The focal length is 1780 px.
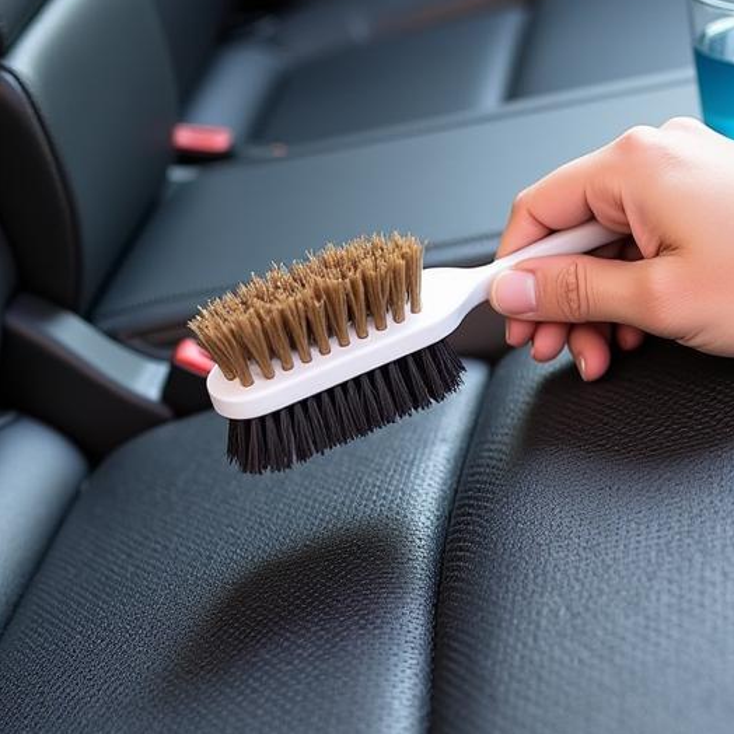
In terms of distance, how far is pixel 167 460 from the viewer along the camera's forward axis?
3.35ft

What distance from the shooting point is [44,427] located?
111cm

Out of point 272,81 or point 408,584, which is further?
point 272,81

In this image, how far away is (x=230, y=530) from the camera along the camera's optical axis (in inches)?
35.5

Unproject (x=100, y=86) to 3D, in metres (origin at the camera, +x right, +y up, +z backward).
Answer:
(-0.18, 0.19, -1.19)

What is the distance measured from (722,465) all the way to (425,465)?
0.61 feet

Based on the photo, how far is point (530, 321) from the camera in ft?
2.99

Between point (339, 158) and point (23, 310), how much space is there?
0.30 m

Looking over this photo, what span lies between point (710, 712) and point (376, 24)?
118cm

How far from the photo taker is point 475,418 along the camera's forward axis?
0.97 m

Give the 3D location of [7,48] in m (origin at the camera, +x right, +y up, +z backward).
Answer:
(-0.22, 0.19, -1.07)

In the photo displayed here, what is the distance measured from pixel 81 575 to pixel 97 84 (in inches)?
15.5

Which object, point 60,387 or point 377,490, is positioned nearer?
point 377,490

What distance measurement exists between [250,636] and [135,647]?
0.20 ft

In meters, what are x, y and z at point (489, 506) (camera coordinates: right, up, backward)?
(0.06, -0.07, -0.84)

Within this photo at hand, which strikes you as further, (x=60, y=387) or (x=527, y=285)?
(x=60, y=387)

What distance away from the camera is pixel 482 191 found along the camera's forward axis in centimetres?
118

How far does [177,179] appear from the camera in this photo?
1414mm

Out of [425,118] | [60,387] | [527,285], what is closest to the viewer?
[527,285]

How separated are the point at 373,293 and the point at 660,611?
8.8 inches

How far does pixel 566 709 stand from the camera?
69 cm

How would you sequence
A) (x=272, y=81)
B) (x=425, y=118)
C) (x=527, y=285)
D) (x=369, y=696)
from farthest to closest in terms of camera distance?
(x=272, y=81) → (x=425, y=118) → (x=527, y=285) → (x=369, y=696)

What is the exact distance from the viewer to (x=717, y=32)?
1.08 metres
